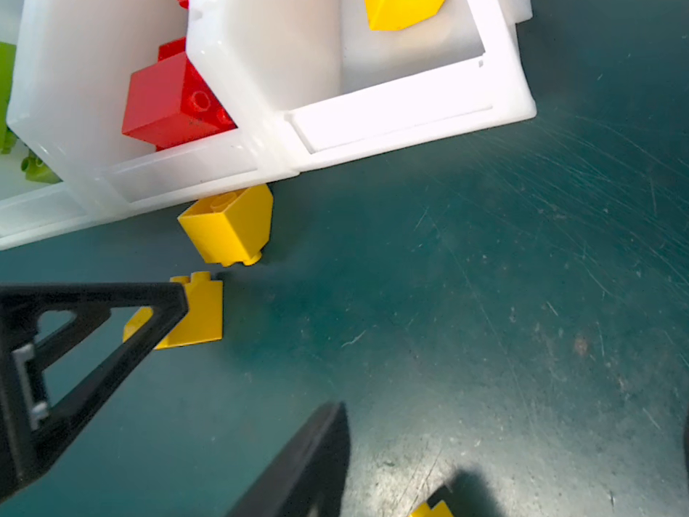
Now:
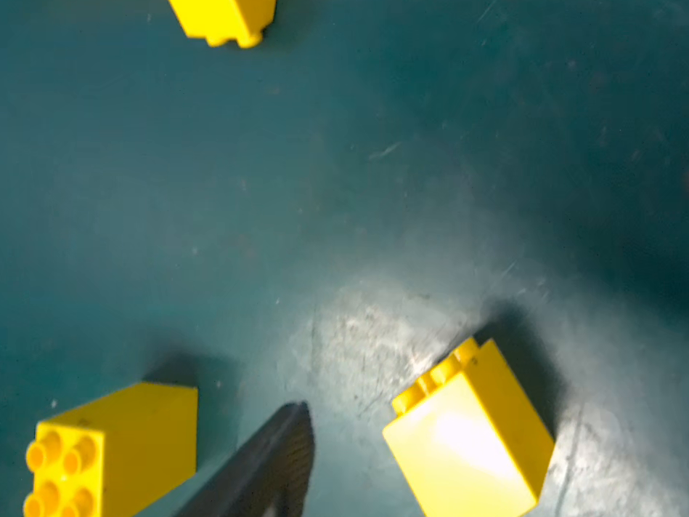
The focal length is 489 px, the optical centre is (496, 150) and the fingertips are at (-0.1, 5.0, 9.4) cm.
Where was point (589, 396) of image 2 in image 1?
out of view
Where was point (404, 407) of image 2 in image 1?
out of view
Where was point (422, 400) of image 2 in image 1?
out of view
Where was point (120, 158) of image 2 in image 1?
[156, 363]
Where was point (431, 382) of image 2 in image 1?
out of view
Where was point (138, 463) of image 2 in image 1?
out of view
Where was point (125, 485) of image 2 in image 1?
out of view
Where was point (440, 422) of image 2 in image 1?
out of view
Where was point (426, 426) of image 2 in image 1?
out of view
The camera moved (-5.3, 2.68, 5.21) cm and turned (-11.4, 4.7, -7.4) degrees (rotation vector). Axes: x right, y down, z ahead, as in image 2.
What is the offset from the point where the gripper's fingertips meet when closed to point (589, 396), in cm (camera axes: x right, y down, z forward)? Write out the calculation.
Same point in image 1: out of view, so can't triangulate
Depth by eye ≈ 16.2 cm
Right of the camera ≈ 3.1 cm
Down from the camera ≈ 7.6 cm
Offset = (right, down, depth) - fingertips = (3.1, 7.6, 16.2) - (-0.1, 5.0, 9.4) = (3.2, 2.6, 6.8) cm
If I closed now, would that point be between the fingertips? no
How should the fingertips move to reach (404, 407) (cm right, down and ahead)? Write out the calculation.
Same point in image 1: out of view, so can't triangulate
Depth by eye ≈ 15.1 cm
Right of the camera ≈ -2.9 cm
Down from the camera ≈ 7.4 cm
Offset = (right, down, depth) - fingertips = (-2.9, 7.4, 15.1) - (-0.1, 5.0, 9.4) = (-2.8, 2.4, 5.7) cm
If I closed now, would that point be between the fingertips? no
